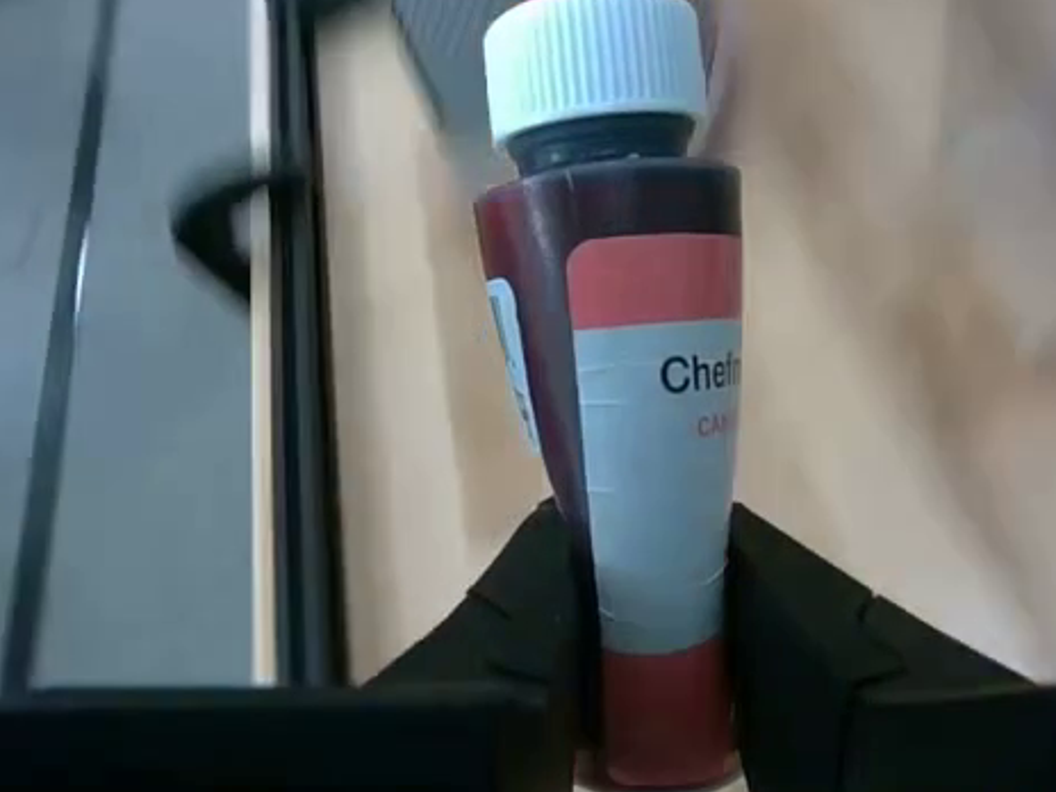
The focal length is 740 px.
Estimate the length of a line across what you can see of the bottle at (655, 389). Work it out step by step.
Actual span ≈ 2.7 cm
Edges: (515, 389), (738, 389)
Span in the image = 738 − 515 = 223 px
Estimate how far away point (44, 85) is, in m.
1.924
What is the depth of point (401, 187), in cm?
34.6
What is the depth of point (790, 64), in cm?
31.6
